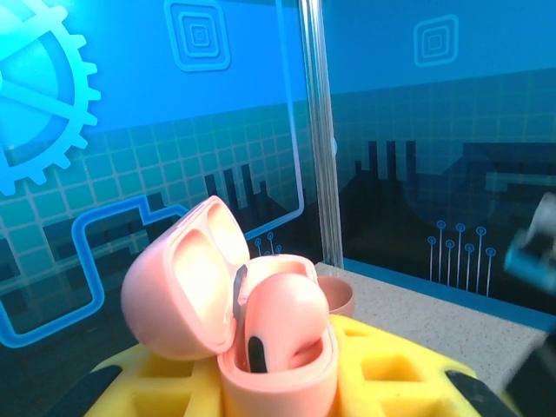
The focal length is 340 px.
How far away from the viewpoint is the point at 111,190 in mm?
512

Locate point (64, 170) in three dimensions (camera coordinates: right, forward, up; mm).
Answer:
(-296, 466, 52)

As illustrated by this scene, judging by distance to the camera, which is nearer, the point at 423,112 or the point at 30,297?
the point at 30,297

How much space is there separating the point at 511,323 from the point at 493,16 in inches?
19.73

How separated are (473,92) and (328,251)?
486mm

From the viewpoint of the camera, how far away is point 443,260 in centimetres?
70.3

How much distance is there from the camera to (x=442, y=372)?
0.062 m

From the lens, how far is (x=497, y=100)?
0.550m

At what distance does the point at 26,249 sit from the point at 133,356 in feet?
1.591

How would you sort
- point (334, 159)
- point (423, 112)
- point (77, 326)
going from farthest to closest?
point (334, 159) → point (423, 112) → point (77, 326)

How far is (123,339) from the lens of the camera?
21.65 inches

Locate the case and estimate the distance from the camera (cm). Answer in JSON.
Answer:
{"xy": [280, 395], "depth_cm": 5.4}

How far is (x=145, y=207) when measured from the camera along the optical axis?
21.70 inches

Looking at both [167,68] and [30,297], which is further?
[167,68]

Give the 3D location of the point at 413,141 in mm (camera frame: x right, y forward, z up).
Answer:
(270, 670, 133)

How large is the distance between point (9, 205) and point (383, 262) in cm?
72.5

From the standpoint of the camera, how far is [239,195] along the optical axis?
683 millimetres

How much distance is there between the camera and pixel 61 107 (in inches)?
17.88
